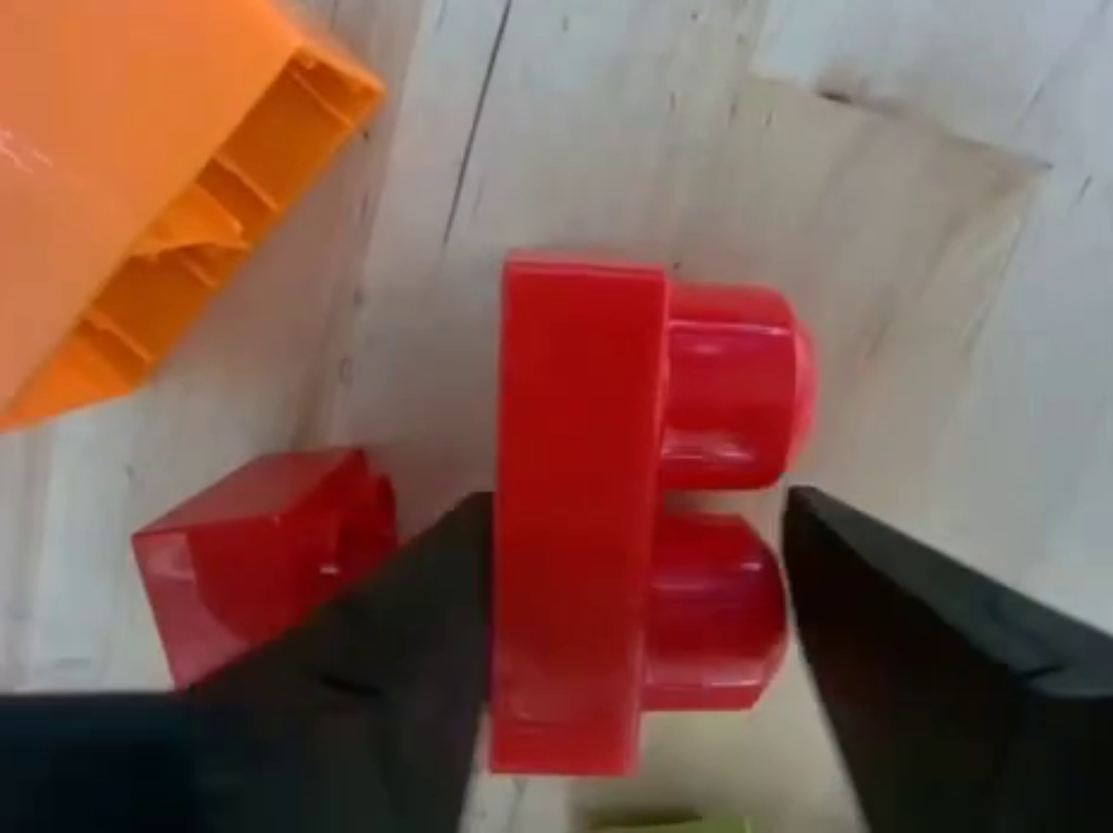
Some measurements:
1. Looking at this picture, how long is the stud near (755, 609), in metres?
The estimate for the length of the stud near (755, 609) is 0.025 metres.
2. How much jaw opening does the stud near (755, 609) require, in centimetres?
For the stud near (755, 609), the width is 1.8 centimetres.
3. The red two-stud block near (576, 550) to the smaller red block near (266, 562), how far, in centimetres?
The real-world distance between the red two-stud block near (576, 550) and the smaller red block near (266, 562) is approximately 3.8 centimetres.
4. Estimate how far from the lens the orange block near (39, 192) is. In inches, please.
In this image, the depth of the orange block near (39, 192) is roughly 3.4 inches.
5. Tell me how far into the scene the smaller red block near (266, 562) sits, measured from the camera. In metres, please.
The camera is separated from the smaller red block near (266, 562) by 0.093 metres.
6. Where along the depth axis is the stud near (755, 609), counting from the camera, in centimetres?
From where the picture was taken, the stud near (755, 609) is about 9.7 centimetres away.
